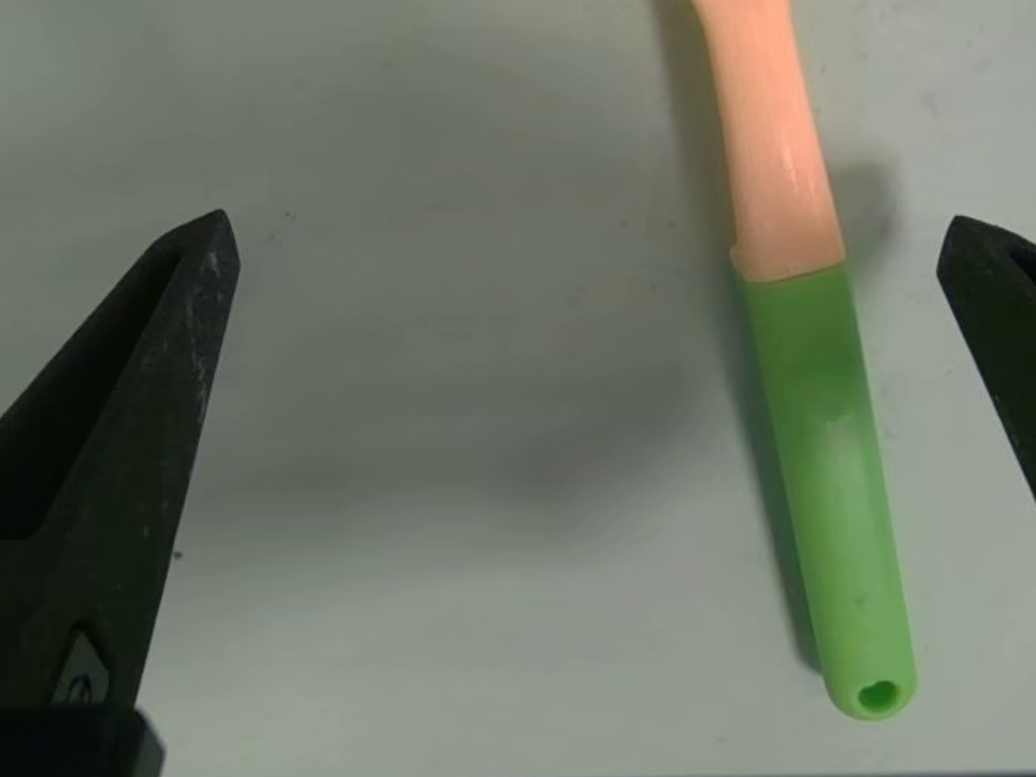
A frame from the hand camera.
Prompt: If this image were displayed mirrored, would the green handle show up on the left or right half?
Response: left

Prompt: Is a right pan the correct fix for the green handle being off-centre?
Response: yes

